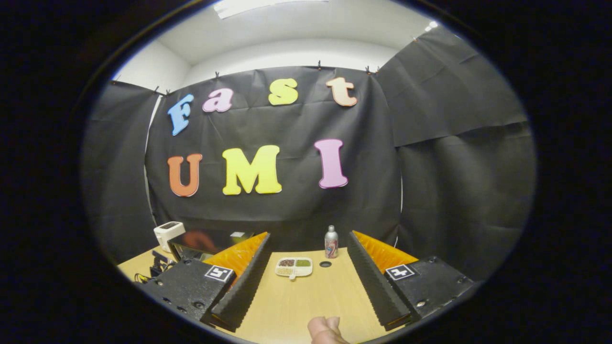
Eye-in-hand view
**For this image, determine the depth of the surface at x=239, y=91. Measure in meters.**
about 0.889 m

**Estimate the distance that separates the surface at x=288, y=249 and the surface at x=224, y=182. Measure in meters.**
about 0.596 m

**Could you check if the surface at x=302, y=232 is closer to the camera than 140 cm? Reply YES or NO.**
YES

